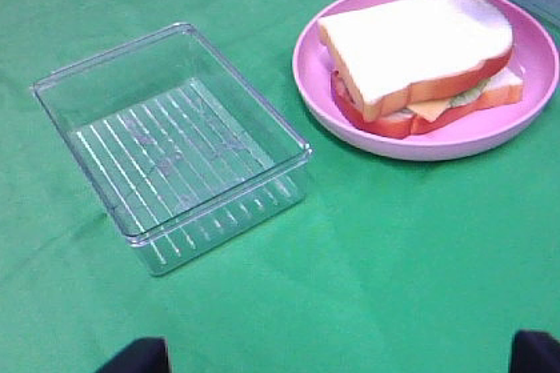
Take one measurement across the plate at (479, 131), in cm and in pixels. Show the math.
Physical size ≈ 20.6 cm
Opposite edges: (294, 70), (559, 70)
Apparent size = 559 - 294 = 265 px
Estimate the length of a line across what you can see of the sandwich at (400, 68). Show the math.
Physical size ≈ 13.9 cm
Opposite edges: (331, 84), (512, 44)
Apparent size = sqrt((512 - 331)^2 + (84 - 44)^2) = 185 px
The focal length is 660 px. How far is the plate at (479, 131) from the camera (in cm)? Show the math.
Distance = focal length * physical size / apparent size = 660 * 20.6 / 265 = 51.3 cm
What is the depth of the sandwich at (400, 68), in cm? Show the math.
Distance = focal length * physical size / apparent size = 660 * 13.9 / 185 = 49.6 cm
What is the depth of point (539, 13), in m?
0.61
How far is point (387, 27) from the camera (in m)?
0.52
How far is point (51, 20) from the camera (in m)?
0.63
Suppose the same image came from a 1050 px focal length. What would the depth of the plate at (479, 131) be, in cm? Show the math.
Distance = focal length * physical size / apparent size = 1050 * 20.6 / 265 = 81.6 cm
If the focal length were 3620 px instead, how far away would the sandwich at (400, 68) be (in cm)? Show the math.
Distance = focal length * physical size / apparent size = 3620 * 13.9 / 185 = 272.0 cm
